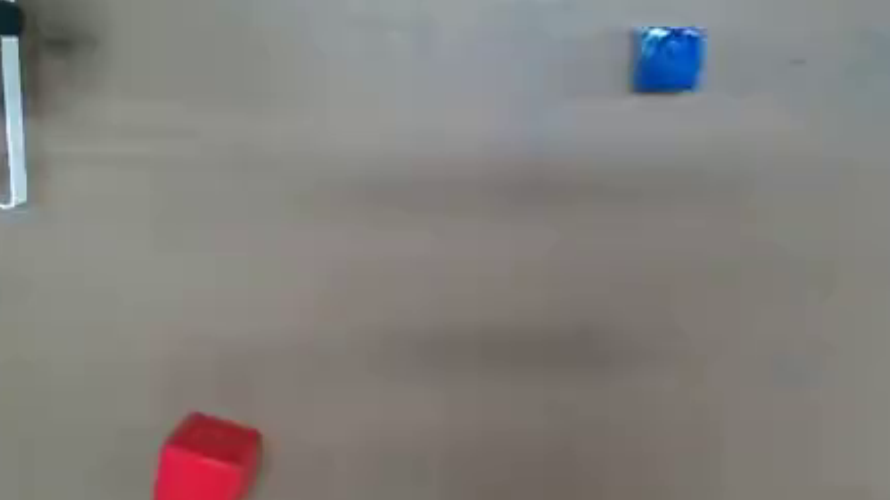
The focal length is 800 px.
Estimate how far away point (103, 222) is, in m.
0.49
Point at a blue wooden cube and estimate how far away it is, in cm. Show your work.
Location: (667, 56)
Opposite edges: (634, 60), (702, 60)
Size in the image = 702 - 634 = 68 px
Real size ≈ 3.5 cm
Depth = focal length * real size / size in the image = 800 * 3.5 / 68 = 41.2 cm
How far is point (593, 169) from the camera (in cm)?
47.0
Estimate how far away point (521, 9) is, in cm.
44.4
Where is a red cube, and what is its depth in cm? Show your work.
Location: (212, 453)
Opposite edges: (160, 457), (250, 483)
Size in the image = sqrt((250 - 160)^2 + (483 - 457)^2) = 94 px
Real size ≈ 5.7 cm
Depth = focal length * real size / size in the image = 800 * 5.7 / 94 = 48.5 cm
